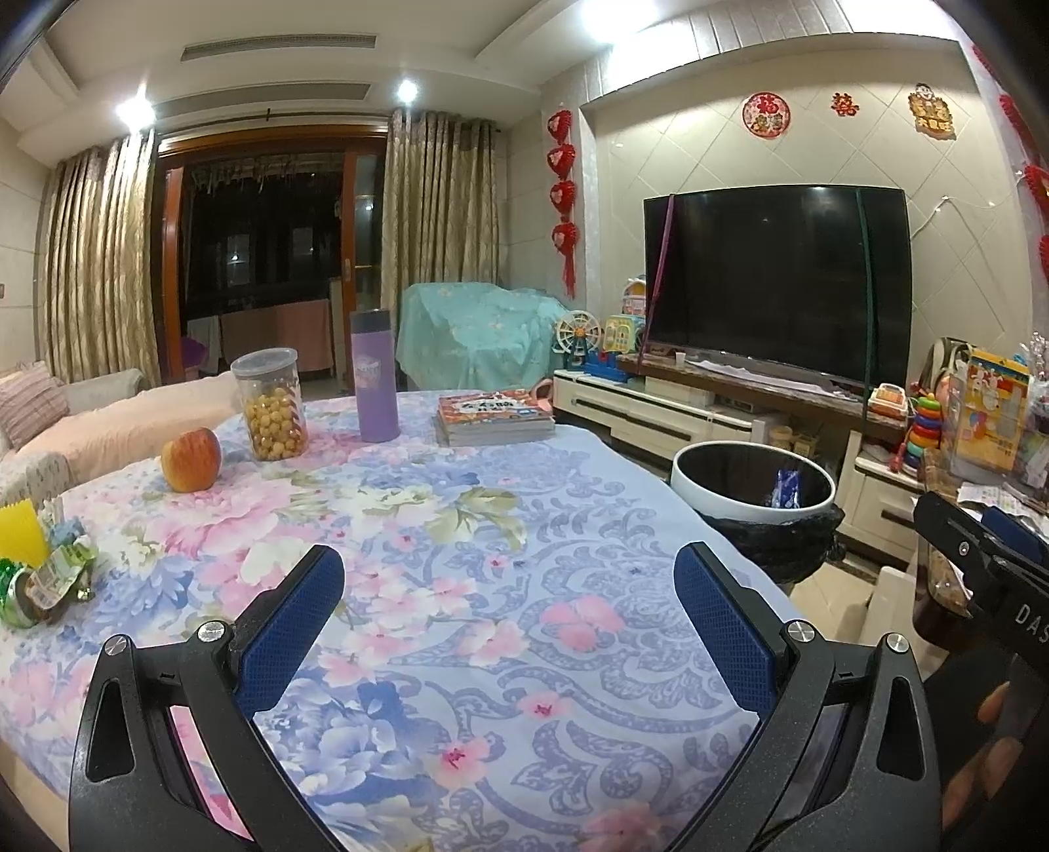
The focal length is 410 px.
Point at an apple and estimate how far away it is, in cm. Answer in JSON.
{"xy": [192, 461], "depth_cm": 39.5}
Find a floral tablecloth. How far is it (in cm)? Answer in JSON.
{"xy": [459, 525], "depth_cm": 36.2}
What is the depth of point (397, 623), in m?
0.243
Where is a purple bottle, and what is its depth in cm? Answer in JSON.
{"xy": [376, 377], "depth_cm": 55.9}
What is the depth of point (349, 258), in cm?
257.1
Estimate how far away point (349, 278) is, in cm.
261.4
